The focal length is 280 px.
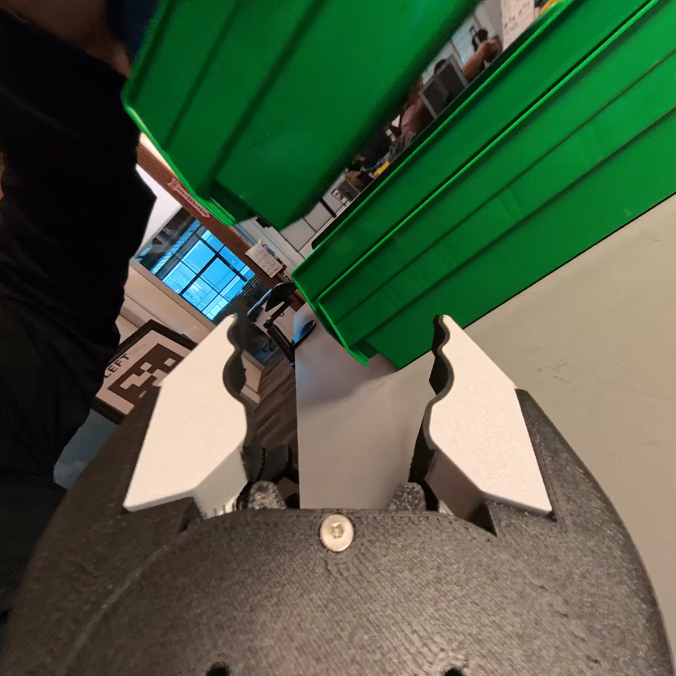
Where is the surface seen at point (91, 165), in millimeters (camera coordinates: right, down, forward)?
(-185, -130, 213)

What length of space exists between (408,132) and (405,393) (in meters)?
2.354

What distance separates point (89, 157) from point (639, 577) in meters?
0.334

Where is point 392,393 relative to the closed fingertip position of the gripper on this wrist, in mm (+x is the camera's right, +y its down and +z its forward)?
(48, 62, 88)

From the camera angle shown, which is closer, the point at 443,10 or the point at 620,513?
the point at 620,513

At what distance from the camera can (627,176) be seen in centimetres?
16.9

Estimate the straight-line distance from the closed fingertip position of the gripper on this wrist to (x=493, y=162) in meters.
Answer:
0.128

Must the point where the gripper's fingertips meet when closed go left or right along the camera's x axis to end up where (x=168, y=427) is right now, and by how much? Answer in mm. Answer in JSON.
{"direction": "left", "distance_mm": 42}

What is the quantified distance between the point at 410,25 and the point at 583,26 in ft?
0.280

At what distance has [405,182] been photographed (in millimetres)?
174

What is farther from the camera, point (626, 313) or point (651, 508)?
point (626, 313)

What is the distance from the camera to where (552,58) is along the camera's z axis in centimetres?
14.3

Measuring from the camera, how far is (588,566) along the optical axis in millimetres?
51

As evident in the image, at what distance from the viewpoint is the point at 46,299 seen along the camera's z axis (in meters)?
0.256

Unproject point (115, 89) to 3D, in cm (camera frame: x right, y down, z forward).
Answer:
(-15.0, -16.8, 19.2)

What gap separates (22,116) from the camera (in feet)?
0.599

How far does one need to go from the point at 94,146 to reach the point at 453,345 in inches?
10.98

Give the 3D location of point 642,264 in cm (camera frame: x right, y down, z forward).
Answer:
(17.1, -4.1, 15.9)

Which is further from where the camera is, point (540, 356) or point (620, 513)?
point (540, 356)

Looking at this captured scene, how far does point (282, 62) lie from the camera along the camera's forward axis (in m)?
0.138

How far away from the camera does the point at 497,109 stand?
0.505 feet

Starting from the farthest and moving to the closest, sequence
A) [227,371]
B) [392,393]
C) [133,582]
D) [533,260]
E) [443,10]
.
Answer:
[392,393]
[533,260]
[443,10]
[227,371]
[133,582]

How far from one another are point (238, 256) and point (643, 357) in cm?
310.7

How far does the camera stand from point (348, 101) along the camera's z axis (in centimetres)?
14.6

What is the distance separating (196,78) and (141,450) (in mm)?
177

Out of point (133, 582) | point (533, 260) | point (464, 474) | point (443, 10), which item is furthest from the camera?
point (533, 260)

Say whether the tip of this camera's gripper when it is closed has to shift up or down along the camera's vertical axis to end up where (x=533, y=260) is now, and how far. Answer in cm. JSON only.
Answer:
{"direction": "up", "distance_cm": 4.0}
